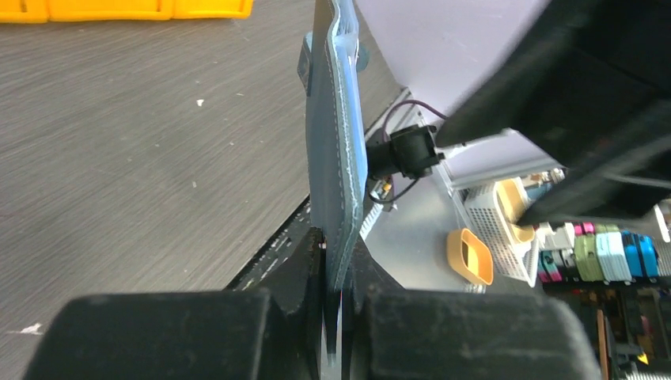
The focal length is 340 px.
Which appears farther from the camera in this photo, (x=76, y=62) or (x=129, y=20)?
(x=129, y=20)

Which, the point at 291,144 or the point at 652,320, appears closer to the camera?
the point at 291,144

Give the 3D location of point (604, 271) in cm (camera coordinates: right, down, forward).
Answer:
(339.0, 99.2, 424.8)

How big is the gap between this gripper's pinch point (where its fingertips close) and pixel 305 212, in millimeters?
372

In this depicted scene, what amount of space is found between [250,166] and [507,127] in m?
0.345

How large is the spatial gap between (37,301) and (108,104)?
19.2cm

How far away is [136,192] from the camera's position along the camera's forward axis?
348 mm

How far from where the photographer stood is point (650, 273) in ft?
13.292

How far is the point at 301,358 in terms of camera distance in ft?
0.197

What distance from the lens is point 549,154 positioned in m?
0.187

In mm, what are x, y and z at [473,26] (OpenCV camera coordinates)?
(287, -344, 705)

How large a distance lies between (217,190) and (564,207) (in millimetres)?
370

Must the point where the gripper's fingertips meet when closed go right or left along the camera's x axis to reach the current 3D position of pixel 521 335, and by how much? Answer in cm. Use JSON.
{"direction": "right", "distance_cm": 2.0}

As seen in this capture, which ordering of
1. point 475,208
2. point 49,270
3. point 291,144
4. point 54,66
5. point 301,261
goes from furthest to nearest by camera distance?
point 475,208
point 291,144
point 54,66
point 49,270
point 301,261

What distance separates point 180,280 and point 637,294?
19.315 ft

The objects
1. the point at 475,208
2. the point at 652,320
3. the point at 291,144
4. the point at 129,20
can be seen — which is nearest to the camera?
the point at 129,20

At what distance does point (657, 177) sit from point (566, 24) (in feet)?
0.245

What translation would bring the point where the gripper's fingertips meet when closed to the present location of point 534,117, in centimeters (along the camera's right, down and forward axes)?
(11.2, -5.9, 3.8)

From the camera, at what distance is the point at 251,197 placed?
17.75 inches

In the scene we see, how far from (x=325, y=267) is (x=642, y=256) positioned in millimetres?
5355

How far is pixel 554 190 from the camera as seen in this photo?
12.5 centimetres

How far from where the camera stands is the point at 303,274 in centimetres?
9.1

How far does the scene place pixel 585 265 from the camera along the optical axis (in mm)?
4356

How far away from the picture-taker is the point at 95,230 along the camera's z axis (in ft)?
1.032

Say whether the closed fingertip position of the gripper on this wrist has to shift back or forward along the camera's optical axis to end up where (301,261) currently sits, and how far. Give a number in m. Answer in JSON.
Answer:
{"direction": "back", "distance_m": 0.049}

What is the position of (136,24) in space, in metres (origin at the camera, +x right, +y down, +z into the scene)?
(-0.225, -0.189, 0.383)

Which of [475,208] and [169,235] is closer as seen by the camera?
[169,235]
